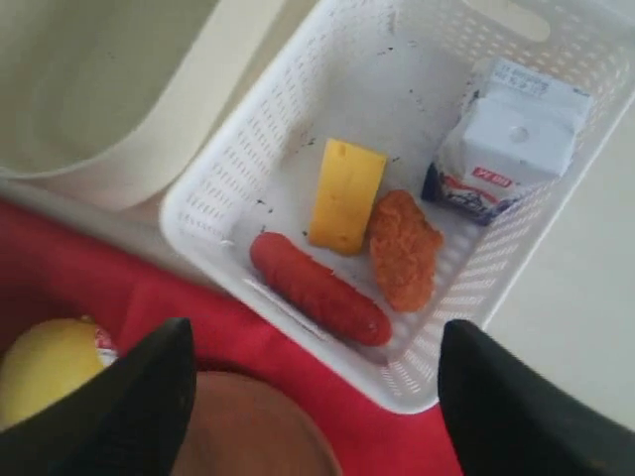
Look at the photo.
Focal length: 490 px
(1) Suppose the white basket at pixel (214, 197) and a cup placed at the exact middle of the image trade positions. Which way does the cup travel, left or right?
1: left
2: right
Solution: 1
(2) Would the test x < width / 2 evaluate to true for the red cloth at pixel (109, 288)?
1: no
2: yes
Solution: 2
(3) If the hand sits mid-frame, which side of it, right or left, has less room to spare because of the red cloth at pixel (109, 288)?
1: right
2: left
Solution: 2
